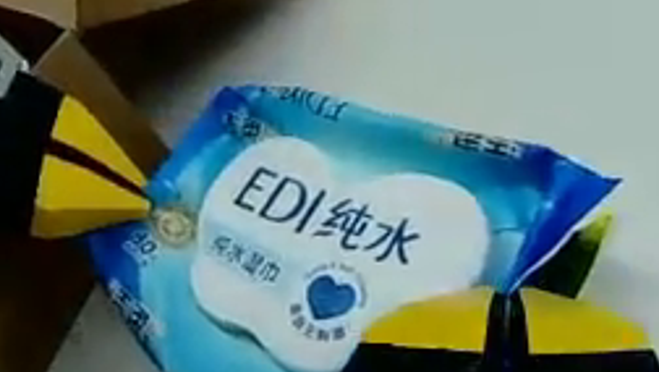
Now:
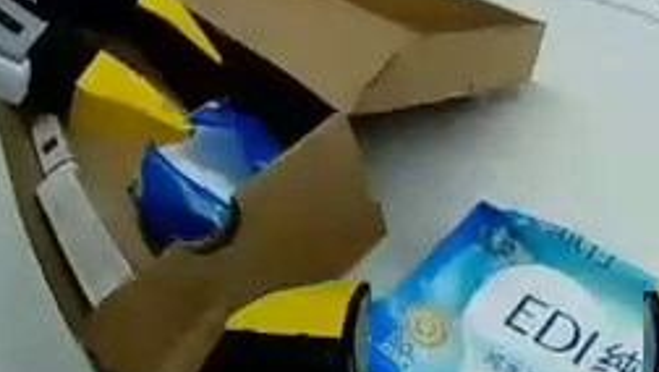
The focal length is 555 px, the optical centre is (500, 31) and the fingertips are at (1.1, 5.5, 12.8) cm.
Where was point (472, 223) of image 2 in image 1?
[214, 112]
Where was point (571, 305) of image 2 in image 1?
[301, 168]
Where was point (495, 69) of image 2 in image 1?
out of view
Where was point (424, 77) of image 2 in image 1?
out of view
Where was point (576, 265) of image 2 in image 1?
[314, 127]
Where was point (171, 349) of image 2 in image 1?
out of view
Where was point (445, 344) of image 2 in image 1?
[192, 242]
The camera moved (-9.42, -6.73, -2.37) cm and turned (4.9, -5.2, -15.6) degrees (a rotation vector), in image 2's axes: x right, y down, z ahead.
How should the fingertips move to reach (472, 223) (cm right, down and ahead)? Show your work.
Same point in image 1: (214, 112)
Lens distortion: too large to triangulate
Estimated depth ≈ 24.0 cm
Right of the camera ≈ -1.3 cm
Down from the camera ≈ 8.7 cm
Offset = (right, down, depth) - fingertips = (-1.3, 8.7, 24.0) - (1.1, 5.5, 12.8) = (-2.4, 3.2, 11.2) cm
Would the fingertips close on that exact spot? no
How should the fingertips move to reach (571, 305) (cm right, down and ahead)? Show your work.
Same point in image 1: (301, 168)
Lens distortion: too large to triangulate
Estimated depth ≈ 20.5 cm
Right of the camera ≈ 2.9 cm
Down from the camera ≈ 11.1 cm
Offset = (right, down, depth) - fingertips = (2.9, 11.1, 20.5) - (1.1, 5.5, 12.8) = (1.8, 5.6, 7.7) cm
Would the fingertips close on that exact spot? no
